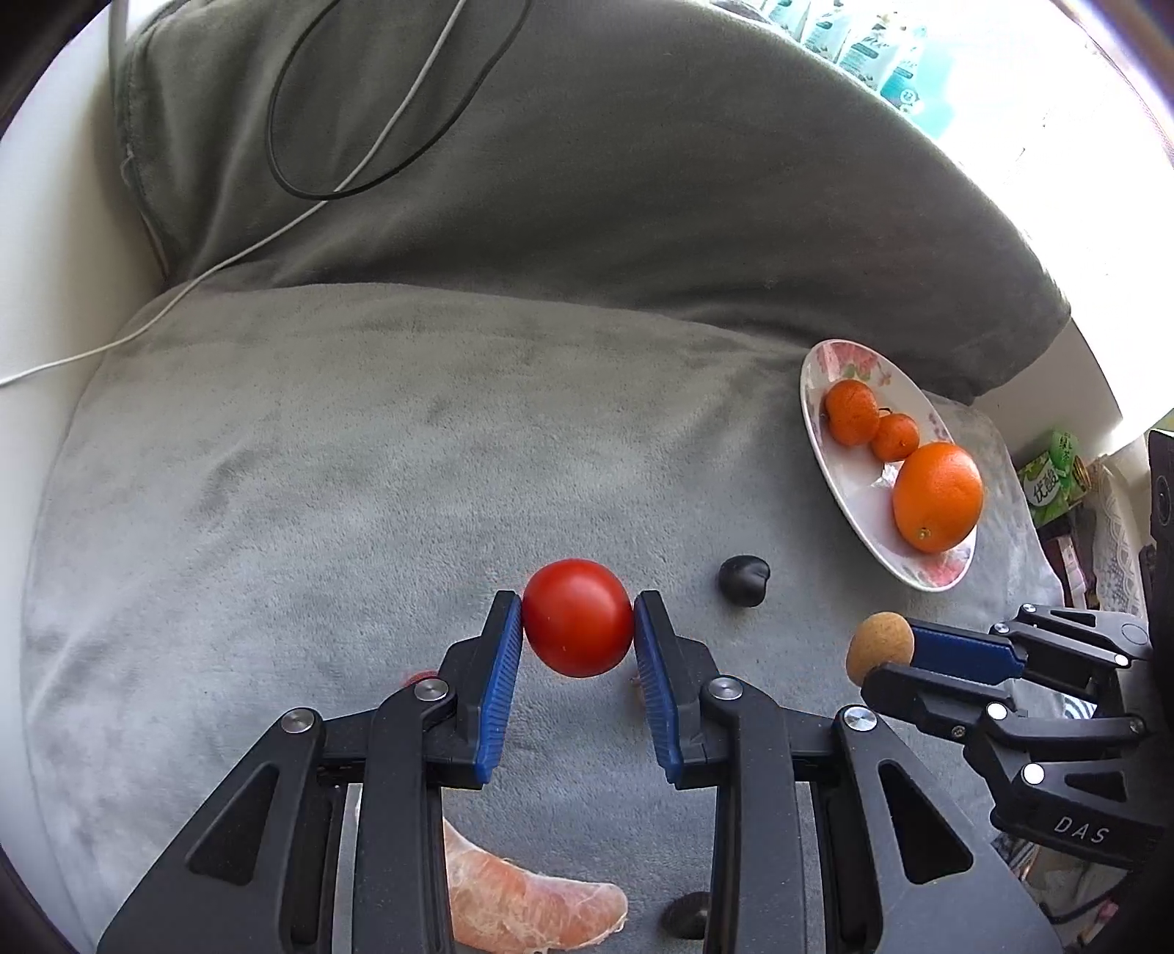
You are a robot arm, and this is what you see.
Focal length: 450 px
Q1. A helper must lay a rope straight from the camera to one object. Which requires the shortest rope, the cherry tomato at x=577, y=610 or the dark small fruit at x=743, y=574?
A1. The cherry tomato.

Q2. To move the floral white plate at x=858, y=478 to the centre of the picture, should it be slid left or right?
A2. Left.

